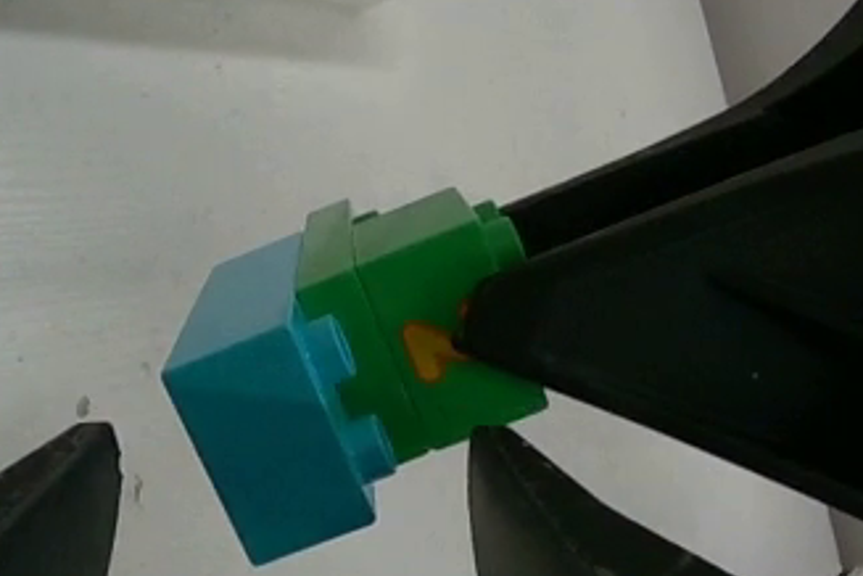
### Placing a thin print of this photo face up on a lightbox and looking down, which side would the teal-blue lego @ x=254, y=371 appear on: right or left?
left

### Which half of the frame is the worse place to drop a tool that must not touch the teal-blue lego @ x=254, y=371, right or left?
left

